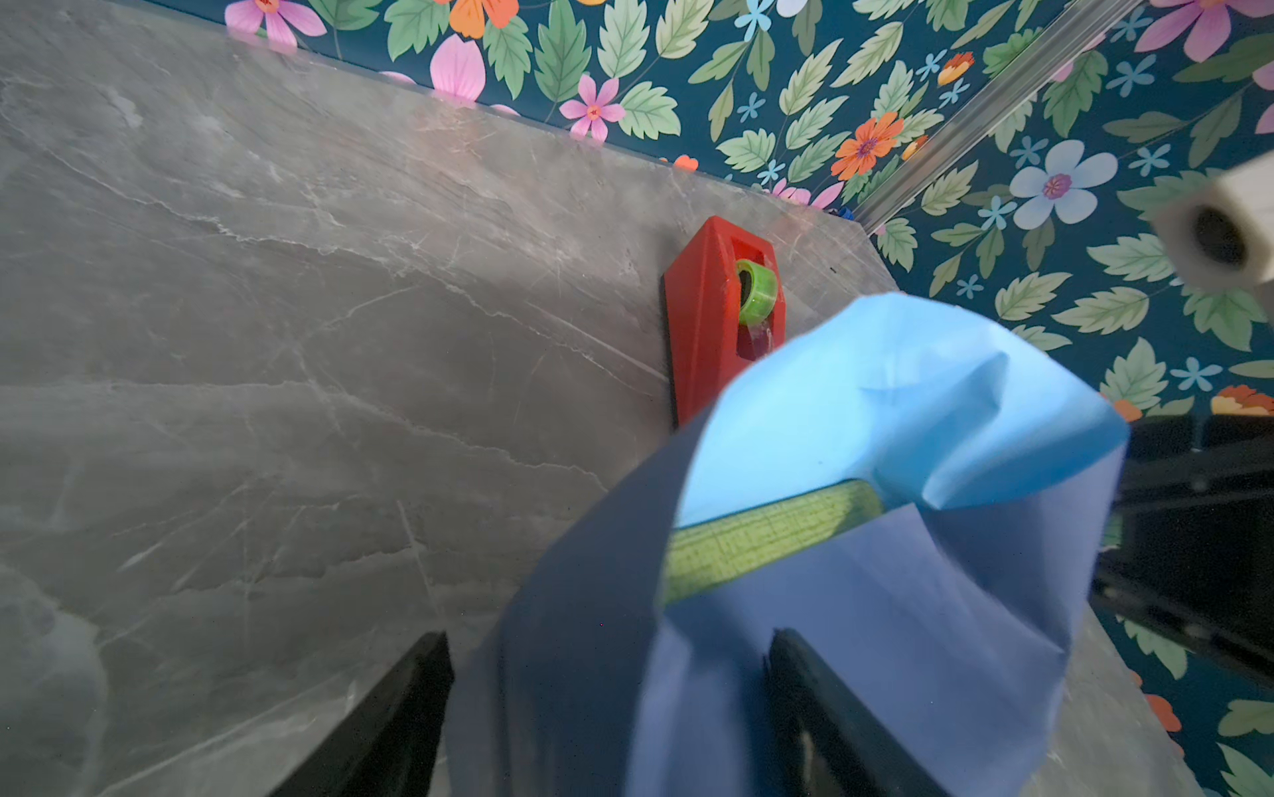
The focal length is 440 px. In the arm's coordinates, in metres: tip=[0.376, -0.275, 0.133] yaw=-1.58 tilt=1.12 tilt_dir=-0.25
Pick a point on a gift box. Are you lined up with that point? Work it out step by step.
Gift box: at (765, 538)
Where the gripper would land, going straight down: (475, 693)
Error right in the picture ≈ 0.047 m
Error up in the picture ≈ 0.029 m
Picture right, in the arm's axes = (cos(yaw), sin(yaw)) = (cos(-1.58), sin(-1.58)) = (-0.009, -1.000)
Picture up, in the arm's axes = (-sin(yaw), cos(yaw)) = (1.000, -0.009)
Move = error right × picture right + error up × picture up = 0.047 × (-0.009, -1.000) + 0.029 × (1.000, -0.009) = (0.029, -0.047) m
Goal = tip + move = (0.376, -0.275) + (0.029, -0.047) = (0.405, -0.322) m
Length of the move = √(0.029² + (-0.047)²) = 0.055 m
Lined up (within 0.02 m)? 0.055 ≥ 0.02, so no
